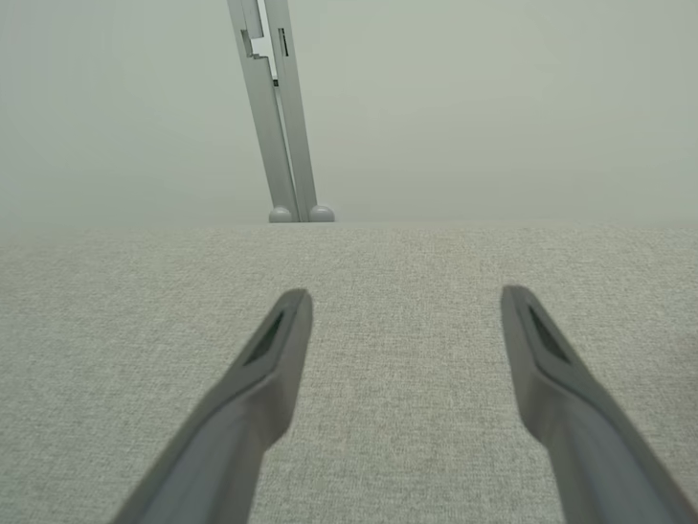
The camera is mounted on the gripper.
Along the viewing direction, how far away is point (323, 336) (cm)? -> Its depth is about 28.4 cm.
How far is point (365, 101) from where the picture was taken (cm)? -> Somewhere near 67.6 cm.
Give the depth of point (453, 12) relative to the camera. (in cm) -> Estimated at 60.0 cm.
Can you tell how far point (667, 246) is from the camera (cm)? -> It's roughly 34.4 cm from the lens.
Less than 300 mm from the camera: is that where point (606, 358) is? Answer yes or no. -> Yes.
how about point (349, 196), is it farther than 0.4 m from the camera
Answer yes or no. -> Yes.
